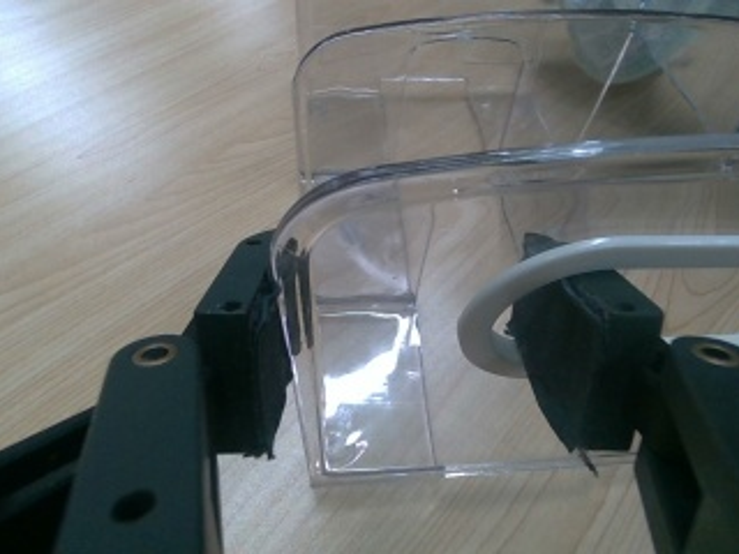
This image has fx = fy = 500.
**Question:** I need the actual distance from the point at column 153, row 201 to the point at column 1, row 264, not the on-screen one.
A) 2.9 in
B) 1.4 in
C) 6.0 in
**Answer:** A) 2.9 in

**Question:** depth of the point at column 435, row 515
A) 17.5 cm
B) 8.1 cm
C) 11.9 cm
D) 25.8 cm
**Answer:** A) 17.5 cm

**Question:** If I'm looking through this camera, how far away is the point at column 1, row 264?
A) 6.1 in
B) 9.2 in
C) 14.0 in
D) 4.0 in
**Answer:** B) 9.2 in

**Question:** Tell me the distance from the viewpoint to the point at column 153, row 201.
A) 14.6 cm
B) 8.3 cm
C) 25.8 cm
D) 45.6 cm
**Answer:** C) 25.8 cm

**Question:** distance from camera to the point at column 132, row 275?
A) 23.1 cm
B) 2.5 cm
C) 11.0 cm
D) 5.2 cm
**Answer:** A) 23.1 cm

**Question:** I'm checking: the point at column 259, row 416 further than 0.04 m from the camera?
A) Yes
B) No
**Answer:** A) Yes

